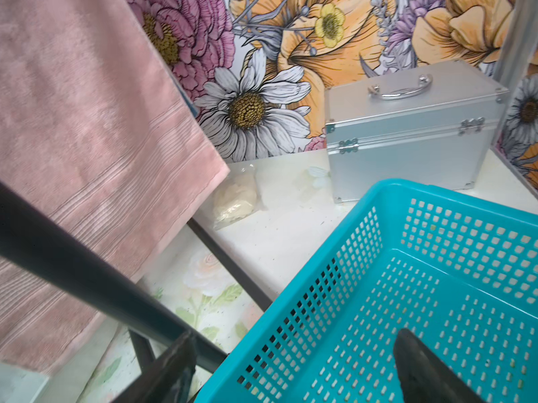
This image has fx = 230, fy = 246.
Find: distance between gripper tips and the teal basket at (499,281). 31.6 centimeters, roughly.
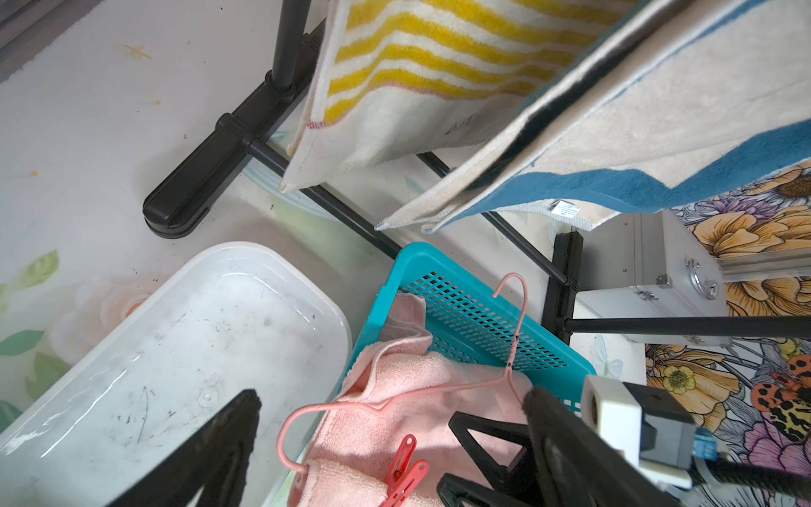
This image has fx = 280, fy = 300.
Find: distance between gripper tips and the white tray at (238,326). 25.2 centimeters, roughly.
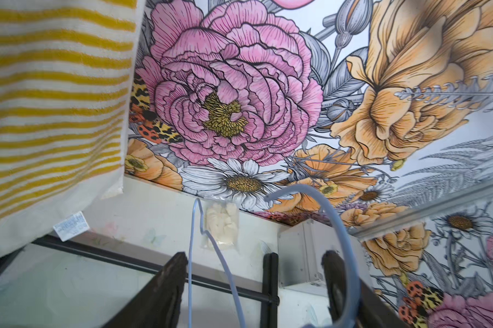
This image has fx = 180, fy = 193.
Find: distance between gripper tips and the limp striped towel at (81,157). 22.6 centimeters, roughly.
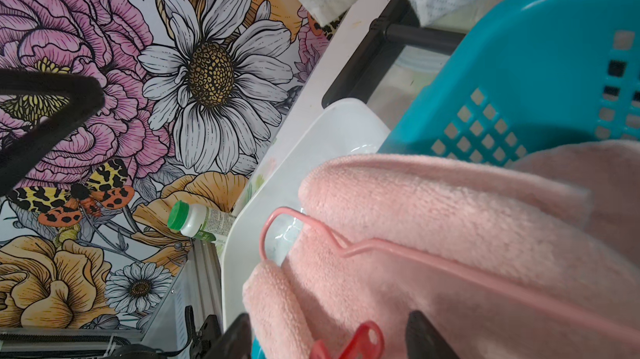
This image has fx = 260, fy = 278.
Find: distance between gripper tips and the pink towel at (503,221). 6.9 centimeters, roughly.
